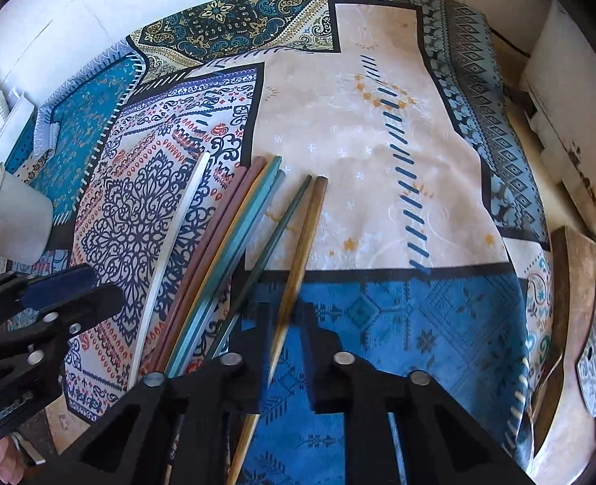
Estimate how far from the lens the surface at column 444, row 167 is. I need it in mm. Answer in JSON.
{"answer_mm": 141}
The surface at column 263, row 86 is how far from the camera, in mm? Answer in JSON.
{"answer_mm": 179}
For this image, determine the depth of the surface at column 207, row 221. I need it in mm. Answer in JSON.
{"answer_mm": 147}
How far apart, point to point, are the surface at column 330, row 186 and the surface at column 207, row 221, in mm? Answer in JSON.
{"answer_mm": 79}
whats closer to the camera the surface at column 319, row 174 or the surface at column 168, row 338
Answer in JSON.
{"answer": "surface at column 168, row 338"}
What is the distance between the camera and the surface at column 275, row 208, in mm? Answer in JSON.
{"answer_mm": 144}
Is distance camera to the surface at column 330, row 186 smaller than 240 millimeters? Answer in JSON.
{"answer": true}
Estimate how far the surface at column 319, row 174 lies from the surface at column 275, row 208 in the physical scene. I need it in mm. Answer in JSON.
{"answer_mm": 34}
